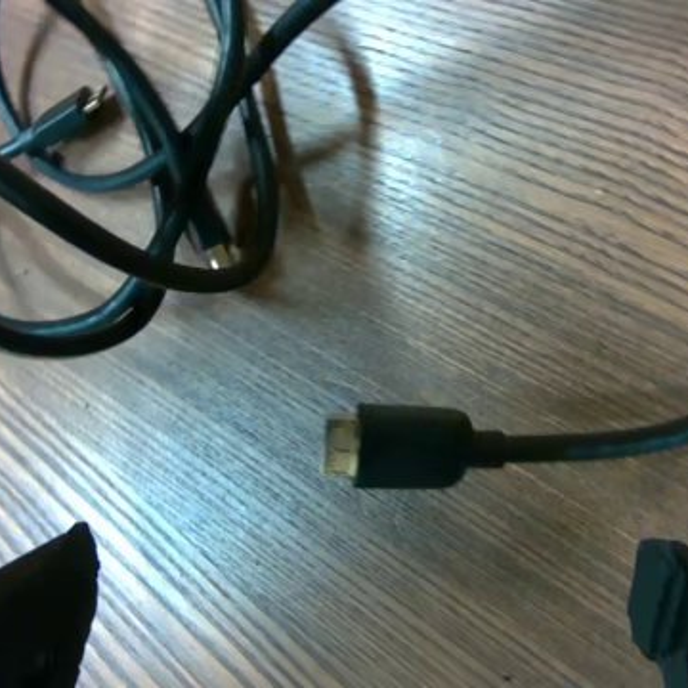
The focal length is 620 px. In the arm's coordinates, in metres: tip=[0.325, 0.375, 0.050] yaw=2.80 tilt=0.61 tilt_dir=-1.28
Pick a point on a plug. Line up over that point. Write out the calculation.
Plug: at (404, 448)
Where the gripper would land: (470, 499)
Offset right in the image ≈ -0.003 m
Offset up in the image ≈ 0.017 m
Image right, in the arm's axes = (cos(yaw), sin(yaw)) = (cos(2.80), sin(2.80)) = (-0.942, 0.335)
Image up, in the arm's axes = (-sin(yaw), cos(yaw)) = (-0.335, -0.942)
Move = offset right × image right + offset up × image up = -0.003 × (-0.942, 0.335) + 0.017 × (-0.335, -0.942) = (-0.003, -0.017) m
Target = tip + move = (0.325, 0.375) + (-0.003, -0.017) = (0.322, 0.358) m
Length of the move = √((-0.003)² + (-0.017)²) = 0.017 m
Lined up to begin with (within 0.02 m)? 0.017 < 0.02, so yes
